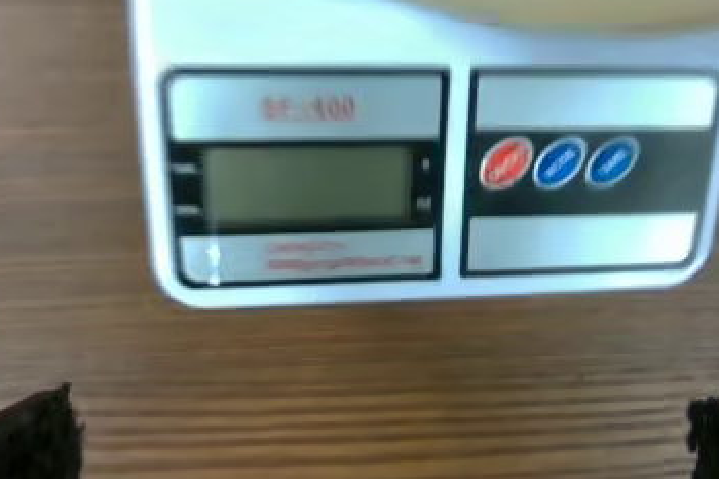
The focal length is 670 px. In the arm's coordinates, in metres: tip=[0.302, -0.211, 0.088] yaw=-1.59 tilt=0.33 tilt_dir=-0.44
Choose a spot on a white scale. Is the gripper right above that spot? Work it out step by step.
White scale: pixel (358, 177)
Spot straight below the gripper: (354, 279)
Error right in the image: about 0.001 m
Error up in the image: about 0.028 m
Image right, in the arm's axes = (cos(yaw), sin(yaw)) = (cos(-1.59), sin(-1.59)) = (-0.019, -1.000)
Image up, in the arm's axes = (-sin(yaw), cos(yaw)) = (1.000, -0.019)
Move = error right * image right + error up * image up = 0.001 * (-0.019, -1.000) + 0.028 * (1.000, -0.019) = (0.028, -0.002) m
Goal = tip + move = (0.302, -0.211) + (0.028, -0.002) = (0.330, -0.213) m
Length of the move = sqrt(0.028^2 + (-0.002)^2) = 0.028 m
Lined up (within 0.02 m)? 0.028 >= 0.02, so no
